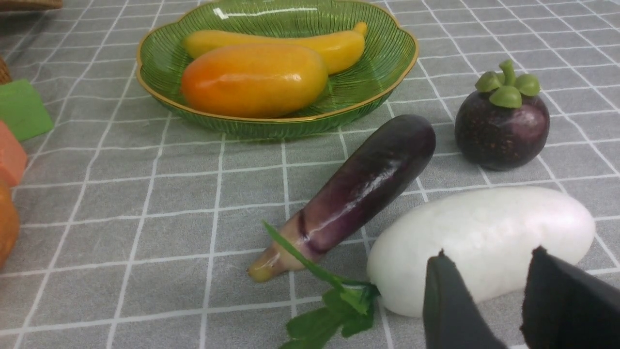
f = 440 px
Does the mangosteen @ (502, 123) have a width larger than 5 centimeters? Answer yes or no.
yes
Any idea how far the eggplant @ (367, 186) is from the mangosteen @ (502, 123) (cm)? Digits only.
10.4
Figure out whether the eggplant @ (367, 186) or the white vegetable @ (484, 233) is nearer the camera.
white vegetable
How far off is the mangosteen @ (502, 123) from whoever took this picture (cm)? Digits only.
29.6
